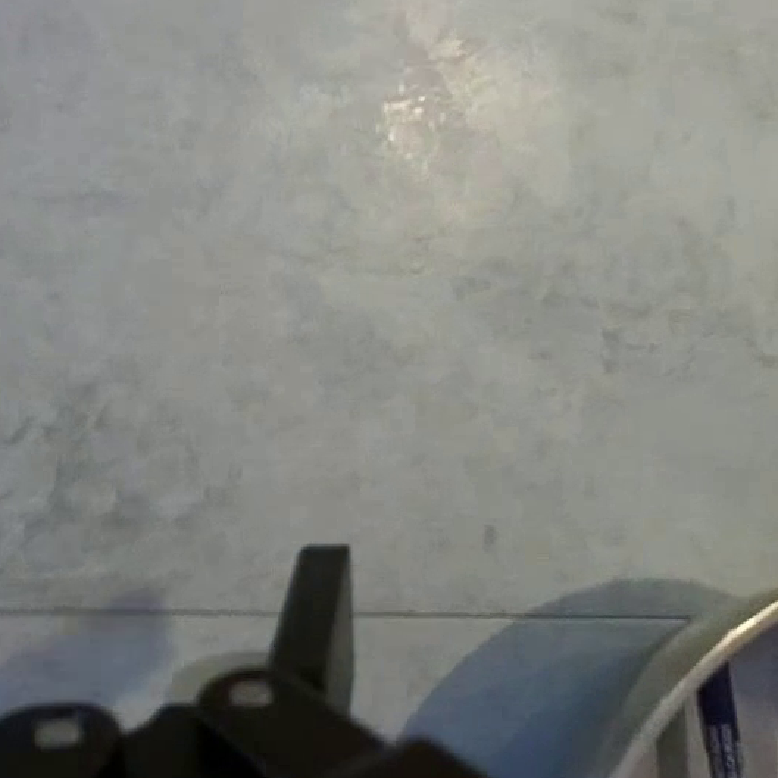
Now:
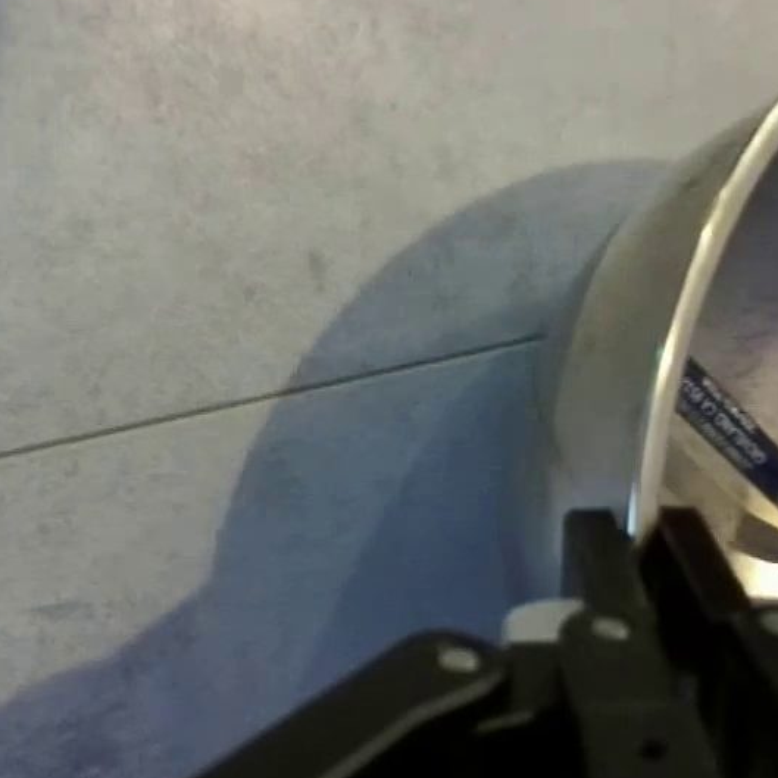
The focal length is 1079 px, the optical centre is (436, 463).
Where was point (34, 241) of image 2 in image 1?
[323, 483]
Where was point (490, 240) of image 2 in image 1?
[606, 542]
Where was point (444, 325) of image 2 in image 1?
[562, 593]
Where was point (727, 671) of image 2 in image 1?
on the gripper
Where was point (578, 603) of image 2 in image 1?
on the gripper
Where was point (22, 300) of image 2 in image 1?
[304, 518]
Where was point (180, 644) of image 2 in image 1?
hidden
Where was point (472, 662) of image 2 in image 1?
on the gripper
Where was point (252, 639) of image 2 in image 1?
out of view
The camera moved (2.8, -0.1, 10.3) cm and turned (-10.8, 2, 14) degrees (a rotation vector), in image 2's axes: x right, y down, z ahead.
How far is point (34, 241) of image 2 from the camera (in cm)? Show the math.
In image 1: (323, 483)
Lens distortion: small
Corrected for the turn = (323, 483) rotated by (10.8, -2, -14) degrees = (267, 312)
Shift in x = 267 - 34 = 233 px
Pixels from centre = 267 - 436 = -169 px
Depth = (focal length * move right - pixels from centre * move ahead) / shift = (1079 * 2.8 - (-169) * 10.3) / 233 = (3021.2 - (-1740.7)) / 233 = 4761.9 / 233 = 20.4 cm
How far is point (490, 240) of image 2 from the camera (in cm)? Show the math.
In image 1: (606, 542)
Lens distortion: small
Corrected for the turn = (606, 542) rotated by (10.8, -2, -14) degrees = (558, 301)
Shift in x = 558 - 490 = 68 px
Pixels from centre = 558 - 436 = 122 px
Depth = (focal length * move right - pixels from centre * move ahead) / shift = (1079 * 2.8 - 122 * 10.3) / 68 = (3021.2 - 1256.6) / 68 = 1764.6 / 68 = 25.9 cm
